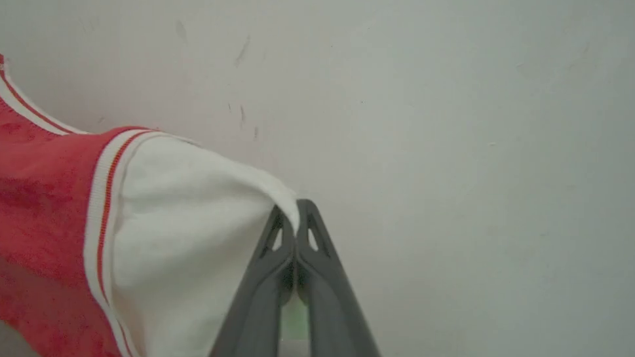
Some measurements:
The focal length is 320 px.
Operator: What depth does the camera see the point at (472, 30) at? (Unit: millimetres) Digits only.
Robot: 231
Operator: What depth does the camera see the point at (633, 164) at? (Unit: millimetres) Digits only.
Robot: 248
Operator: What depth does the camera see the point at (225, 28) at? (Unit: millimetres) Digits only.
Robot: 263
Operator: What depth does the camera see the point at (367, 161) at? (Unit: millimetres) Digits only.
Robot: 290
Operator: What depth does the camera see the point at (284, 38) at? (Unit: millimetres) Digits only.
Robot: 257
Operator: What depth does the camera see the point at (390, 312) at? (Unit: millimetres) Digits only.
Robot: 361
